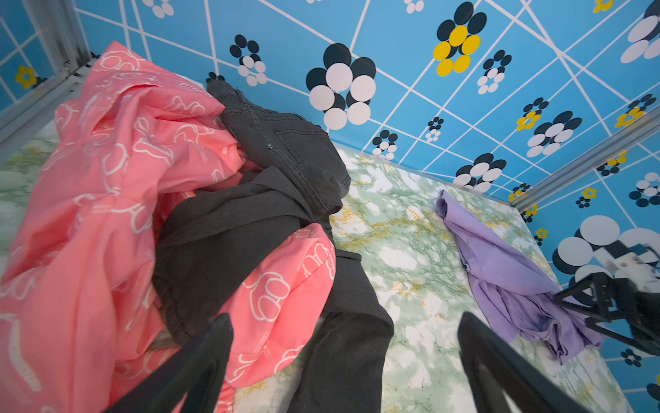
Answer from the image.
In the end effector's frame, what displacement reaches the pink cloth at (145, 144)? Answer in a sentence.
Go 0.159 m to the left, 0.036 m up and 0.124 m forward.

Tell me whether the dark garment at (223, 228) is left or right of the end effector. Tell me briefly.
Hmm, left.

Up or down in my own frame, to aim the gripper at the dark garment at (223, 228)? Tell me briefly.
Shift down.

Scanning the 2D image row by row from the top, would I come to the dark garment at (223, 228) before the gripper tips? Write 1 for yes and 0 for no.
1.

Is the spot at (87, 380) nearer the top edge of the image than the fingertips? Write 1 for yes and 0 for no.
0.

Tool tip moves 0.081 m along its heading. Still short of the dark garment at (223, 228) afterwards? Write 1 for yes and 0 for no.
1

